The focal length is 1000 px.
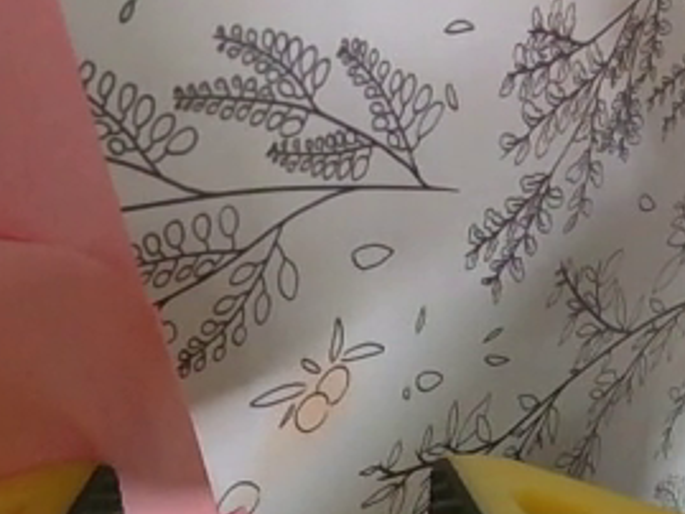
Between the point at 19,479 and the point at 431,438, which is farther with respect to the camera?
the point at 431,438

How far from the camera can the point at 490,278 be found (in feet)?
0.432

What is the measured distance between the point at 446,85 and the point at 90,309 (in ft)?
0.167

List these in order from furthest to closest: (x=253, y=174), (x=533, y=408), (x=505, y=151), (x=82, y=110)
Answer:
(x=533, y=408) → (x=505, y=151) → (x=253, y=174) → (x=82, y=110)

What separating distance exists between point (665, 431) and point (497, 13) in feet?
0.333

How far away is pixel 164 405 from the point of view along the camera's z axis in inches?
3.68

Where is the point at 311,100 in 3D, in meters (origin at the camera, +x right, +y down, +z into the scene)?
(-0.003, -0.016, 0.099)

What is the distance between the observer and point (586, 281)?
150 millimetres

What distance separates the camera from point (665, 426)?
0.615ft

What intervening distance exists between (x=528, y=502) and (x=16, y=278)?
4.4cm

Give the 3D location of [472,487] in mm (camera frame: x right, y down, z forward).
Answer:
(10, 18, 85)

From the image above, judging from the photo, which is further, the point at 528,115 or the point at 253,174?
the point at 528,115

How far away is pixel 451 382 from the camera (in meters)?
0.133

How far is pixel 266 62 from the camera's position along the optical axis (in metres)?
0.093

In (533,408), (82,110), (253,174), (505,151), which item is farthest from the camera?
(533,408)

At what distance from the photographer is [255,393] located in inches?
4.21

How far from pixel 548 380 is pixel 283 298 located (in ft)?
0.197

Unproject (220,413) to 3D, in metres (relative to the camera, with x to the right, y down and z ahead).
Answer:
(-0.013, 0.016, 0.104)

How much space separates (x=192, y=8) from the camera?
8.5 cm

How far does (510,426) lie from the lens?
0.147m

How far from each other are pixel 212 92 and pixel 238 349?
1.10 inches
